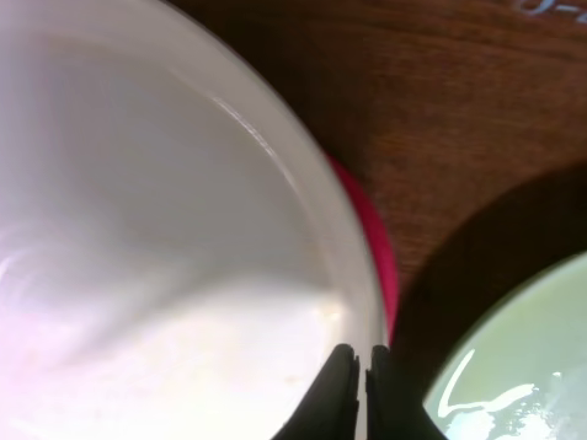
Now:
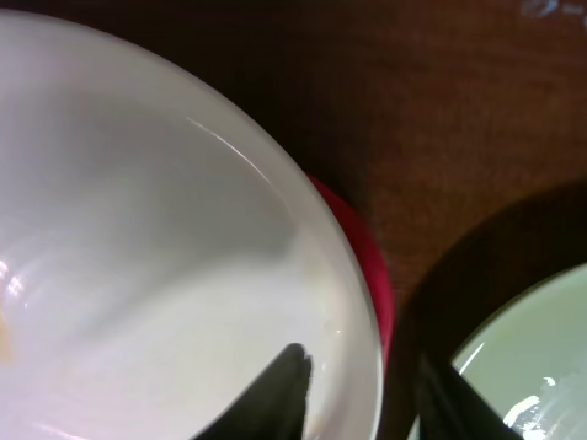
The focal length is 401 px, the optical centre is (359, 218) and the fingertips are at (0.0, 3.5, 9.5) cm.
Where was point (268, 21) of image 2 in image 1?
out of view
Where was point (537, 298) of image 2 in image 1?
[546, 284]
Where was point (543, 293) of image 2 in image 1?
[553, 278]
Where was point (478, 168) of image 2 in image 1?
[489, 143]
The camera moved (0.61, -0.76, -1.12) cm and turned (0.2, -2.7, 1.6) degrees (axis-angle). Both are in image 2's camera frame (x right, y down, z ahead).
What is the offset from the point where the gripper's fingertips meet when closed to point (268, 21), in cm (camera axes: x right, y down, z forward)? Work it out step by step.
In image 1: out of view, so can't triangulate
Estimated depth ≈ 13.0 cm
Right of the camera = (x - centre x) × depth / focal length = (268 - 359) × 13.0 / 401 = -3.0 cm
Down from the camera = (y - centre y) × depth / focal length = (21 - 218) × 13.0 / 401 = -6.4 cm
From the fingertips = (right, down, depth) - fingertips = (-3.0, -6.4, 13.0) - (0.0, 3.5, 9.5) = (-3.0, -9.9, 3.5) cm
Would the fingertips close on that exact spot? no
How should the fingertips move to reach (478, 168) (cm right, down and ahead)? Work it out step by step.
In image 1: (489, 143)
Lens distortion: small
Without the rotation = (489, 143) rotated by (-0.2, 2.7, -1.6) degrees = (508, 139)
Shift in x = 508 - 478 = 30 px
Pixels from centre = 508 - 359 = 149 px
Depth = (focal length × move right - pixels from centre × move ahead) / shift = (401 × 0.61 - 149 × (-1.12)) / 30 = (244.61 - (-166.88)) / 30 = 411.49 / 30 = 13.7 cm
Right of the camera = (x - centre x) × depth / focal length = (478 - 359) × 13.7 / 401 = 4.1 cm
Down from the camera = (y - centre y) × depth / focal length = (168 - 218) × 13.7 / 401 = -1.7 cm
From the fingertips = (right, down, depth) - fingertips = (4.1, -1.7, 13.7) - (0.0, 3.5, 9.5) = (4.1, -5.2, 4.2) cm
Would the fingertips close on that exact spot? no
